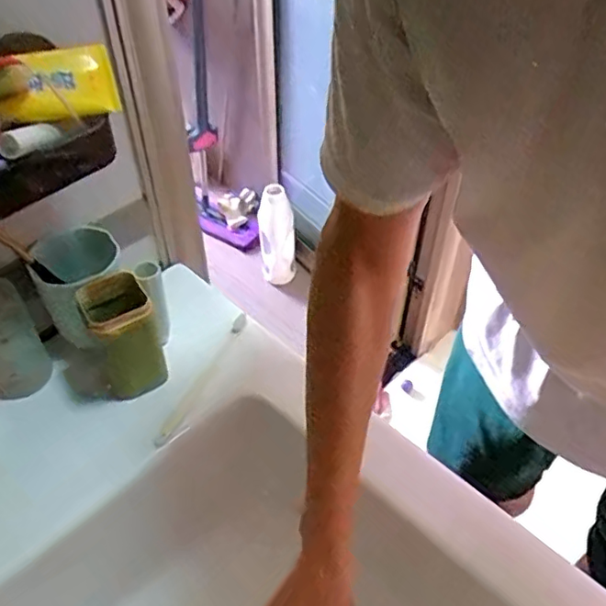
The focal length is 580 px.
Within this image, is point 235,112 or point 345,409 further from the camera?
point 235,112

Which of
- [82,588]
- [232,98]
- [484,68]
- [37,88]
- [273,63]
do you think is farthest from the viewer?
[232,98]

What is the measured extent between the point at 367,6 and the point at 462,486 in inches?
24.31

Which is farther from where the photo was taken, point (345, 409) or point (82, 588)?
point (82, 588)

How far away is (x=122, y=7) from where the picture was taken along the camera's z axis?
0.480 meters

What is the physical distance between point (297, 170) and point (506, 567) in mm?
1085

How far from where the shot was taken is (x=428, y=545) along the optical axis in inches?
27.79

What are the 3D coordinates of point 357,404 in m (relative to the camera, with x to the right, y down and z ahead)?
(0.041, 0.075, 0.433)

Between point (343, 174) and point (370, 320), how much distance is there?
11.9cm

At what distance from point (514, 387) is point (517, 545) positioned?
0.301 m

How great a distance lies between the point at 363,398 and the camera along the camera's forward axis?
1.433ft

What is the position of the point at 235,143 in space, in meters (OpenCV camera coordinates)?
(-0.199, -0.469, 1.719)

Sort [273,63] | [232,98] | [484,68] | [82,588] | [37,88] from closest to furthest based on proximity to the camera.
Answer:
1. [484,68]
2. [37,88]
3. [82,588]
4. [273,63]
5. [232,98]

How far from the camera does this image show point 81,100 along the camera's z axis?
0.413m

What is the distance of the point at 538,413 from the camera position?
0.498m

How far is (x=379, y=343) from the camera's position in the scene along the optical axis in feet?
1.431

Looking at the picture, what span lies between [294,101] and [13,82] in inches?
43.25

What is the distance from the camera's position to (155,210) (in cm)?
63.6

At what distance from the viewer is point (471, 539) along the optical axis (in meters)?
0.708

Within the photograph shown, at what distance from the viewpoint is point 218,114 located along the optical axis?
5.299ft

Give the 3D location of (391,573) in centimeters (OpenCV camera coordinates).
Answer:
(10.5, 32.0, 69.1)

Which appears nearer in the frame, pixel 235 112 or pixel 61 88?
pixel 61 88

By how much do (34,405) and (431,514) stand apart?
47.4 centimetres
